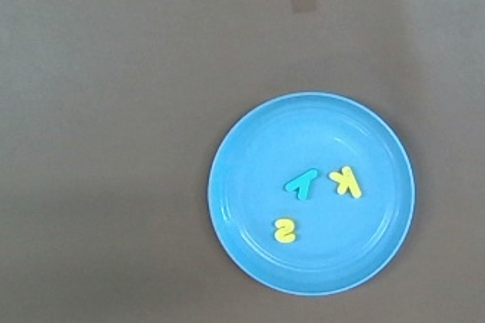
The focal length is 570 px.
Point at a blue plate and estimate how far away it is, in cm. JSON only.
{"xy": [310, 177], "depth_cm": 55.7}
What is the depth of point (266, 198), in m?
0.561
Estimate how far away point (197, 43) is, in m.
0.550
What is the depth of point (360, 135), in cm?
55.1
